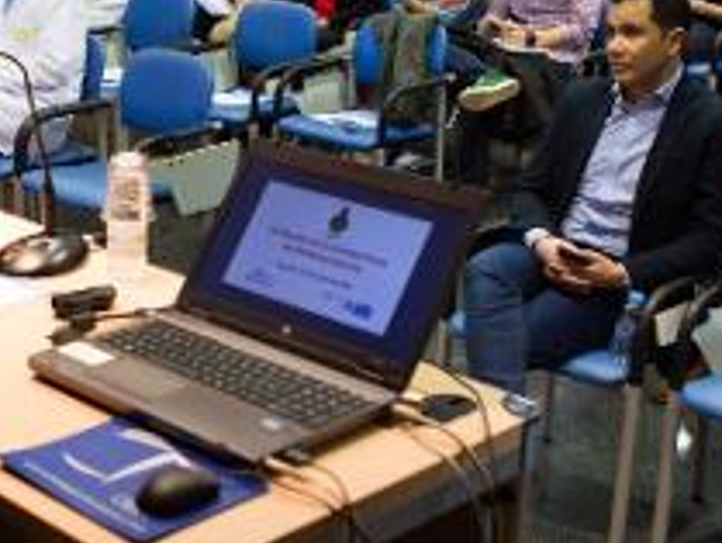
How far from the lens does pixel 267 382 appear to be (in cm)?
172

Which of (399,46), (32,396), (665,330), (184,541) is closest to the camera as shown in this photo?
(184,541)

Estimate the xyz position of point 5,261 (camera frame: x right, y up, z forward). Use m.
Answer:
(-0.52, 0.01, 2.17)

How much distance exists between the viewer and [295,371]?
69.0 inches

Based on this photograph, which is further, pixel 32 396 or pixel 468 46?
pixel 468 46

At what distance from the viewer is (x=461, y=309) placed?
3379 mm

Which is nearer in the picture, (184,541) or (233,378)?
(184,541)

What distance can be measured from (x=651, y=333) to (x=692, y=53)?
349 cm

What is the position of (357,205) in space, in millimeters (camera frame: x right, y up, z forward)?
(-6, 78, 1816)

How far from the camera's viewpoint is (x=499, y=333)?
3248mm

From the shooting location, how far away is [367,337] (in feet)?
5.75

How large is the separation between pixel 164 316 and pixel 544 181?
1.83m

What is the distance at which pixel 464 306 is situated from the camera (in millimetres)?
3358

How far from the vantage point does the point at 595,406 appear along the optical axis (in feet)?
13.3

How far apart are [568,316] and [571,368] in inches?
5.1

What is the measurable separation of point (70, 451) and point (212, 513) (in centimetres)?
19

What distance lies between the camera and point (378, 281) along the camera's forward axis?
1.77 meters

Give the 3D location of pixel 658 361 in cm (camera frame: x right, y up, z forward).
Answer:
(59, -18, 316)

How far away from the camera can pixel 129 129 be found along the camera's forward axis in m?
5.10

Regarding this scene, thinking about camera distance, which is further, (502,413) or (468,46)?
(468,46)

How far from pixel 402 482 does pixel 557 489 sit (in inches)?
80.3

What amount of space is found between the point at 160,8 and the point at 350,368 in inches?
186

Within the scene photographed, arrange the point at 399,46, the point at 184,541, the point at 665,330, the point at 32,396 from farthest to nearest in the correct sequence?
the point at 399,46 > the point at 665,330 > the point at 32,396 > the point at 184,541
